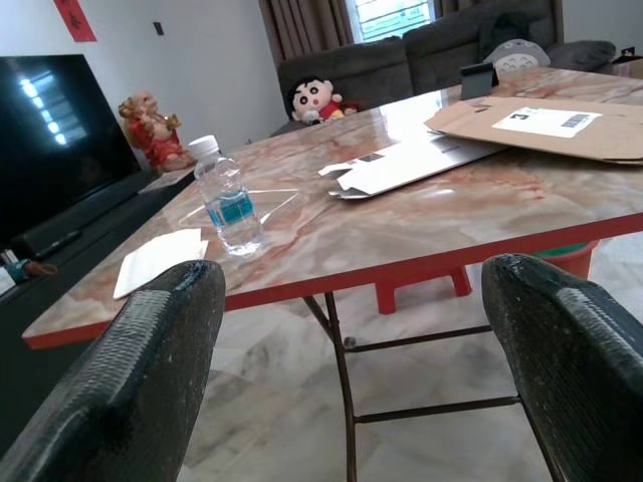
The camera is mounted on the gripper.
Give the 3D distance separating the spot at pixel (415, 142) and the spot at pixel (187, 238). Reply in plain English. It comes to 13.6 inches.
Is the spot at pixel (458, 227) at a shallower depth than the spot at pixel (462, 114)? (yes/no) yes
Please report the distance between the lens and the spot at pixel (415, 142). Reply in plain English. It's about 23.2 inches away.
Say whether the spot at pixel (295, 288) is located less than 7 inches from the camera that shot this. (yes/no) no
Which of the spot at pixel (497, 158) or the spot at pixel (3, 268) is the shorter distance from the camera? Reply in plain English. The spot at pixel (497, 158), it seems.
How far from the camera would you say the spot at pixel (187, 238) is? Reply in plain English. Depth: 21.4 inches.
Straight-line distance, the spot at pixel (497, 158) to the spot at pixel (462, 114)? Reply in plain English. I'd say 4.9 inches.
